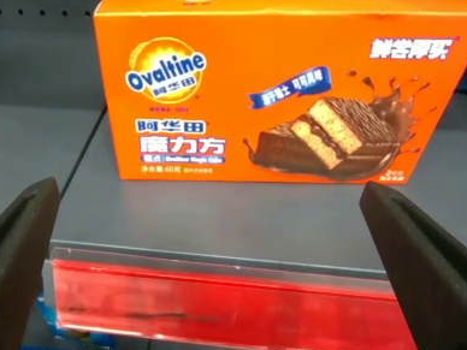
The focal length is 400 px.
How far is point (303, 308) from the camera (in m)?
0.221
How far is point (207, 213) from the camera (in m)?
0.254
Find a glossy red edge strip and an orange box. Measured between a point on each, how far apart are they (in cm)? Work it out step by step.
Glossy red edge strip: at (321, 320), depth: about 22.1 cm
Orange box: at (276, 84), depth: about 22.4 cm
Gap in the image plane: about 13.6 cm
Depth gap = 22.4 - 22.1 = 0.3 cm
Distance = sqrt(gap in the image plane^2 + depth gap^2) = sqrt(13.6^2 + 0.3^2) = 13.6 cm
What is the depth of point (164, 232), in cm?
24.2
